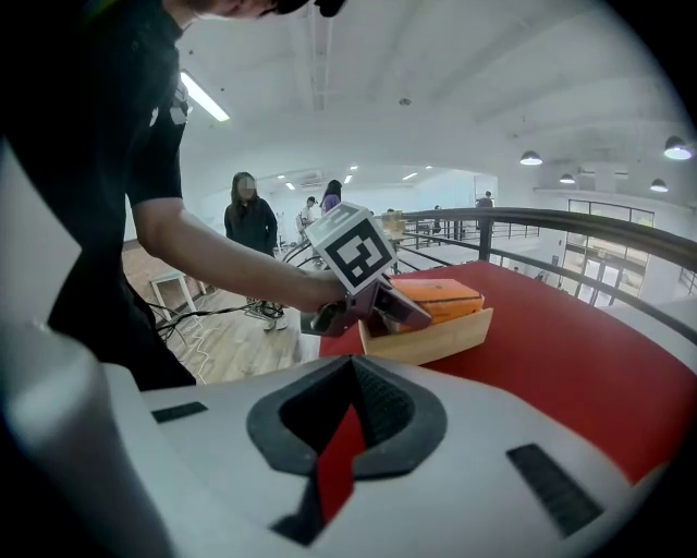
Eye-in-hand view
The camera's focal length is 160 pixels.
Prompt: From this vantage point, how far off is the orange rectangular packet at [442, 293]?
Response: It's 24.9 centimetres away.

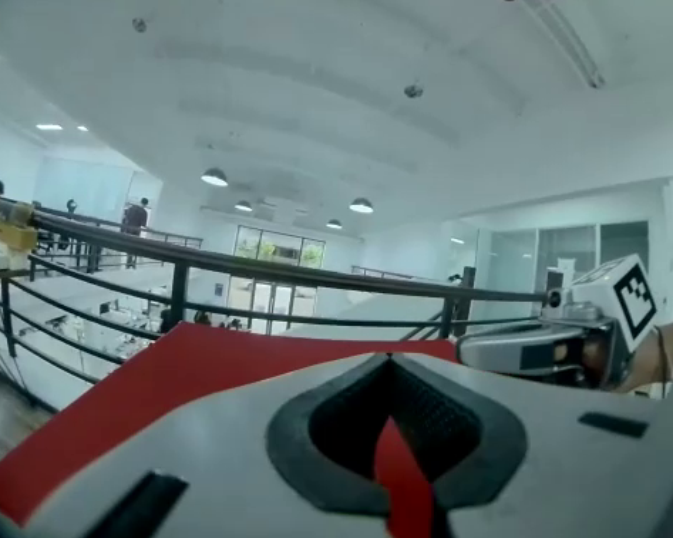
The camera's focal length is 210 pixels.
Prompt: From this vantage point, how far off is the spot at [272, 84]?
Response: It's 289.6 centimetres away.

